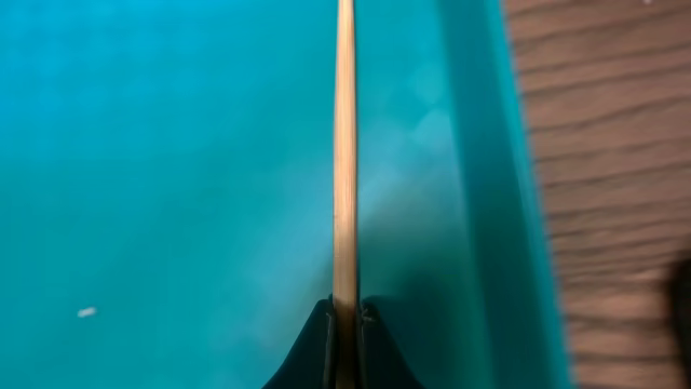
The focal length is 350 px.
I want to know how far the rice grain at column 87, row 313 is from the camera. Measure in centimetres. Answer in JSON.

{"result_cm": 11.1}

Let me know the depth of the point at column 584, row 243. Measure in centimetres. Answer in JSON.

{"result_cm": 10.0}

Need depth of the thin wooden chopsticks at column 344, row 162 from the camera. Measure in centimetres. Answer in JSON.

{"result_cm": 10.9}

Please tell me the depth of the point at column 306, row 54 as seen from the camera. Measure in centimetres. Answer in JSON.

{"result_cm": 11.8}

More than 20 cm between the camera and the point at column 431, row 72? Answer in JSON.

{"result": false}

